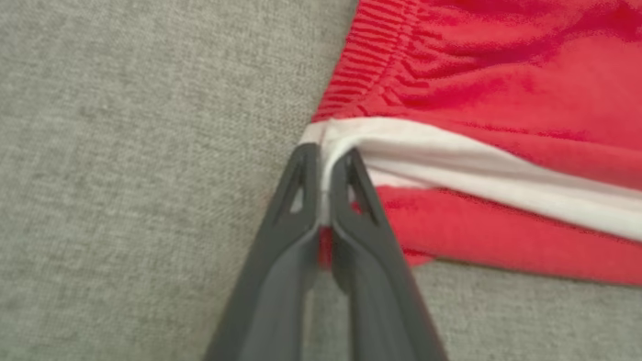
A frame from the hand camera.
> what depth is the spot at pixel (609, 231) at
(Unit: centimeters)
12.1
> Judging from the image, how far is the spot at pixel (578, 284) from the spot at pixel (609, 231) in centimeters?
1.7
> Estimate the camera's range to the spot at pixel (530, 292). (Unit: centimeters)
11.3
> how about the spot at pixel (87, 18), is it farther than 5 centimeters from the camera
(yes/no)
Yes
> How far does the spot at pixel (578, 284) lie from the point of view of this shot in centimeters?
12.1
> How far away does the spot at pixel (391, 329) sit from the point where this was shot in centimeters?
6.5
